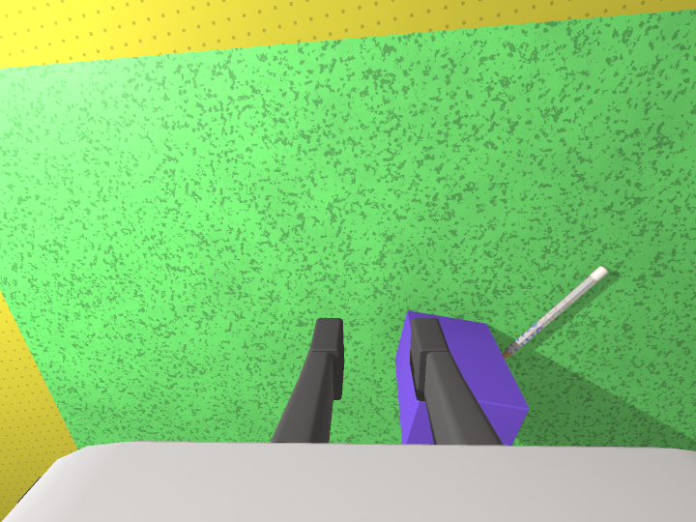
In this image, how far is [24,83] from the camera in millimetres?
254

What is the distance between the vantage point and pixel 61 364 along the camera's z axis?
0.352 meters

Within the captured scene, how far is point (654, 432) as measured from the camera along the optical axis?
341 mm

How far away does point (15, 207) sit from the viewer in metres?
0.290

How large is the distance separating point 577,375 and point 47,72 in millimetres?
461

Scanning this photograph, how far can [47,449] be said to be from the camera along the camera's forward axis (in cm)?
40.1

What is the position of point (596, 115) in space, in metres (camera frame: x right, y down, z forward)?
(0.160, -0.093, 0.241)

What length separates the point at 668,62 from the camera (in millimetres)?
227

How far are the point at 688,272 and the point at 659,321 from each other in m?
0.044

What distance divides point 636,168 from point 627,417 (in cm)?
22.6

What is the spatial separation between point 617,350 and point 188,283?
358 millimetres

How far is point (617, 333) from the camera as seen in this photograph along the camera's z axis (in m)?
0.303

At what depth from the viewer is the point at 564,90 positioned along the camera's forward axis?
23.6cm

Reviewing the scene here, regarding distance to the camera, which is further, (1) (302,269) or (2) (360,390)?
(2) (360,390)

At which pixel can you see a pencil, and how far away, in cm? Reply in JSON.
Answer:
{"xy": [556, 310], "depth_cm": 29.1}

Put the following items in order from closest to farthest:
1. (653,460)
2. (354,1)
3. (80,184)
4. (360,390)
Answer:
(653,460)
(354,1)
(80,184)
(360,390)

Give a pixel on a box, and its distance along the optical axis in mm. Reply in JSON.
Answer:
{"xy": [477, 372], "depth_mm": 245}

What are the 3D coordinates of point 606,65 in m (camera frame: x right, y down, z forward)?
(0.158, -0.120, 0.229)

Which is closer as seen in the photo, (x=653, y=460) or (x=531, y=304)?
(x=653, y=460)
